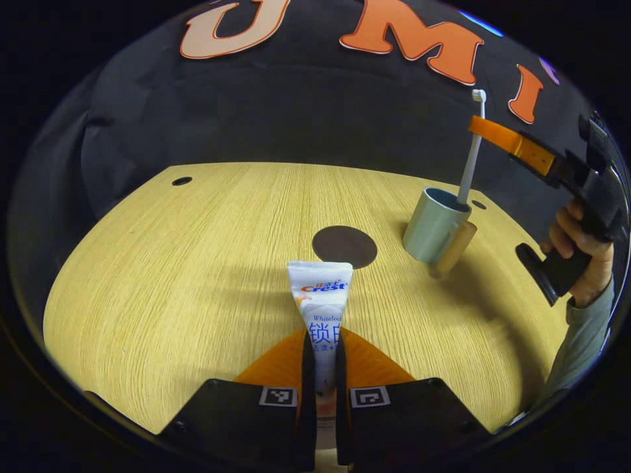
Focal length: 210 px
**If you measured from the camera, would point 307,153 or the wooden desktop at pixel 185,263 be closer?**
The wooden desktop at pixel 185,263

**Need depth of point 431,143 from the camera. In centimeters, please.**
~47.9 cm

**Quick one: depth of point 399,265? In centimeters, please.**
~26.2 cm

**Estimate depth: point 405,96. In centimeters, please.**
~37.4 cm

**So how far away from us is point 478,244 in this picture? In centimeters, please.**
~31.7 cm

